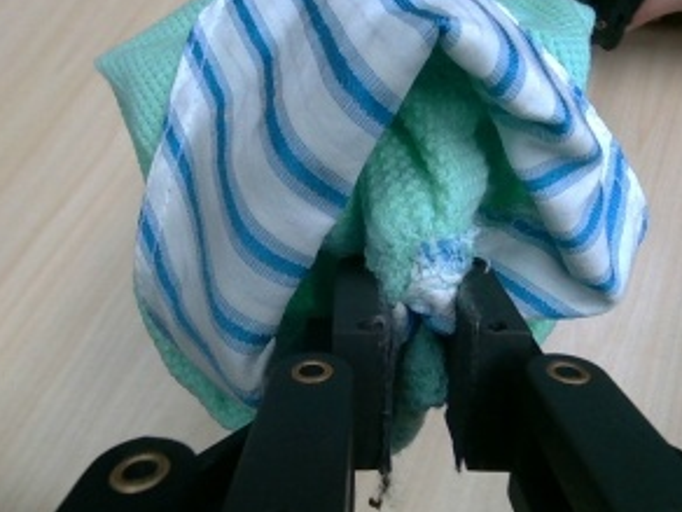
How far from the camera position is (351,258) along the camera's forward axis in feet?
0.337

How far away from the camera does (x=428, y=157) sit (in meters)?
0.089

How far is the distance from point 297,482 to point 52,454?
24.2 cm

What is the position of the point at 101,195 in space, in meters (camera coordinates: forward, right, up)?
(0.291, -0.134, 0.034)

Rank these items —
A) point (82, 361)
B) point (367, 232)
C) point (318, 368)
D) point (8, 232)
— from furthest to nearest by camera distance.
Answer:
1. point (8, 232)
2. point (82, 361)
3. point (367, 232)
4. point (318, 368)

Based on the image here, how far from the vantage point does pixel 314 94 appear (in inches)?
2.88

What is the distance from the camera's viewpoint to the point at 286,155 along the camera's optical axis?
76mm

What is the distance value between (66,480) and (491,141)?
0.249m

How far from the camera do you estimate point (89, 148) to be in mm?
301

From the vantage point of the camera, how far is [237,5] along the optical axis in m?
0.088

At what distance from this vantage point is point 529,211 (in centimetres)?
9.4

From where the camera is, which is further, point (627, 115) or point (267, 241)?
point (627, 115)

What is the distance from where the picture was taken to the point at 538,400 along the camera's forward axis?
0.217 feet

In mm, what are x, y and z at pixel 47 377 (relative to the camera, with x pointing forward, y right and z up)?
(255, -144, -60)

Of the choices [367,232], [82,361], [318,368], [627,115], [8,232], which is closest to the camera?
[318,368]

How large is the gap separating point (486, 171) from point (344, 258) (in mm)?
32

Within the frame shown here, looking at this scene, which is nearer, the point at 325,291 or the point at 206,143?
the point at 206,143

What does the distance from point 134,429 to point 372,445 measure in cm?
20.5

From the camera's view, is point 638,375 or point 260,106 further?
point 638,375

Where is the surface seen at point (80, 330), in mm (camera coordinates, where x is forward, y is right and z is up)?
(264, -132, -38)

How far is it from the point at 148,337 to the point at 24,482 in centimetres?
8.3

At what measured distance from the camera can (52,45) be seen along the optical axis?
0.327 m

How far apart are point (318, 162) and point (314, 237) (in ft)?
0.040
